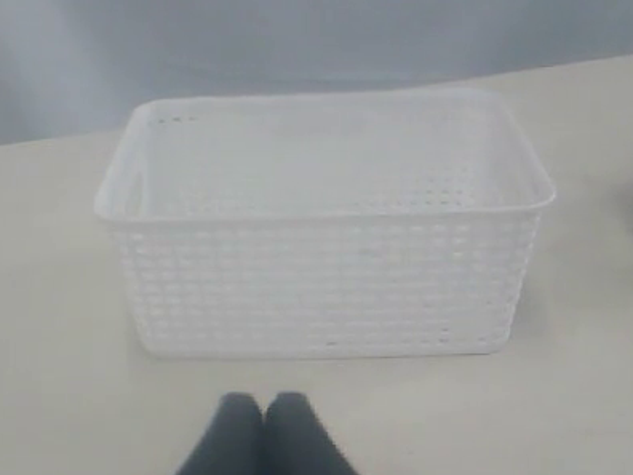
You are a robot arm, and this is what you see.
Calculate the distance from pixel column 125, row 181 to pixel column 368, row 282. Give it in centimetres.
13.9 centimetres
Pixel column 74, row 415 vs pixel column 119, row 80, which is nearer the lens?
pixel column 74, row 415
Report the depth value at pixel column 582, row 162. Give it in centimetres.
60.2 centimetres
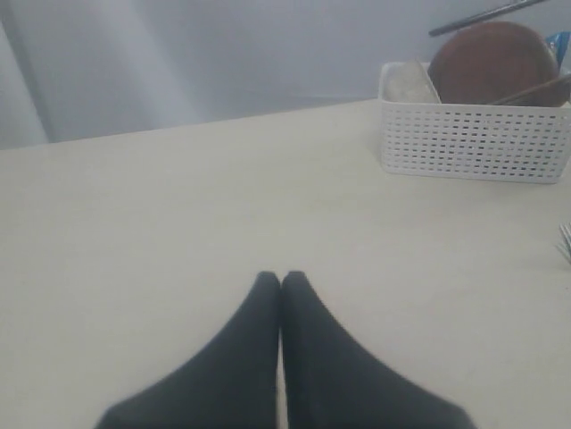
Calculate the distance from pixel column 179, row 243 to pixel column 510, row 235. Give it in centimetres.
31.6 centimetres
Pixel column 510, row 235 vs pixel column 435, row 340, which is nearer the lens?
pixel column 435, row 340
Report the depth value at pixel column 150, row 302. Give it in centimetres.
37.5 centimetres
